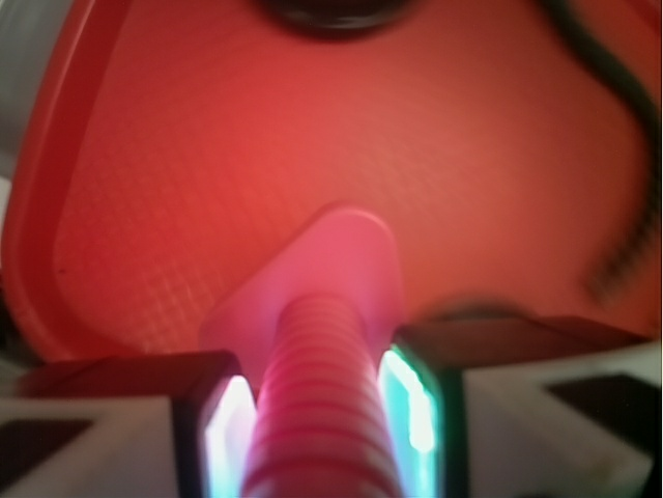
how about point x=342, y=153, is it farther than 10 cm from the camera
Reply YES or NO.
YES.
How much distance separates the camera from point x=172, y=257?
14.7 cm.
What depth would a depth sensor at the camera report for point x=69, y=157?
13.7 cm.
